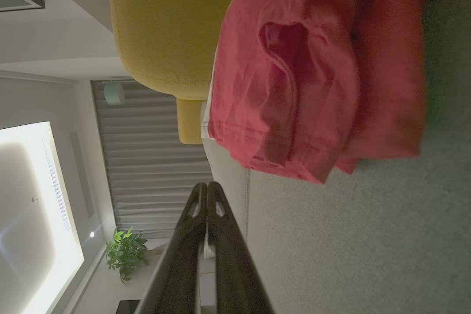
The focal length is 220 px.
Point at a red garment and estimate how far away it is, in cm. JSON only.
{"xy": [311, 92], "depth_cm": 11.7}
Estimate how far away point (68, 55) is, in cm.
167.2
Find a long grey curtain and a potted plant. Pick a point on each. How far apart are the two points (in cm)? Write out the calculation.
Long grey curtain: pixel (152, 141), depth ≈ 392.2 cm
Potted plant: pixel (126, 254), depth ≈ 354.2 cm
Gap in the image plane ≈ 192.5 cm
Depth gap = 392.2 - 354.2 = 38.0 cm
Distance = √(gap in the image plane² + depth gap²) = √(192.5² + 38.0²) = 196.2 cm
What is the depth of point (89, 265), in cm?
384.4
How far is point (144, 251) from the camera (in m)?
3.77
